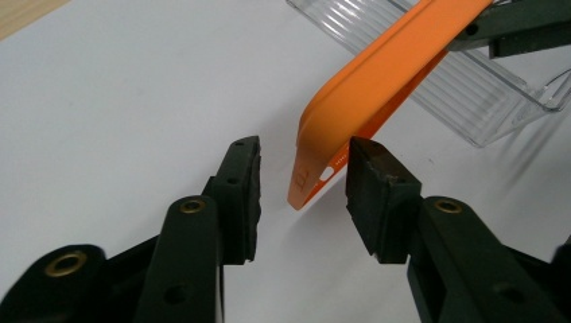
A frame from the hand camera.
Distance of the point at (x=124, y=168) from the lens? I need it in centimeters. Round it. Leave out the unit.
25
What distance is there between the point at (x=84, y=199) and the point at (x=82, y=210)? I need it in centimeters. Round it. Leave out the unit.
1
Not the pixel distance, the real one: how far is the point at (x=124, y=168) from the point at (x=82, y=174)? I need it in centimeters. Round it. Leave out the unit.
4
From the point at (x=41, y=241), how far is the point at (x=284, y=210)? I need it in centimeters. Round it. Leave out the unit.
20
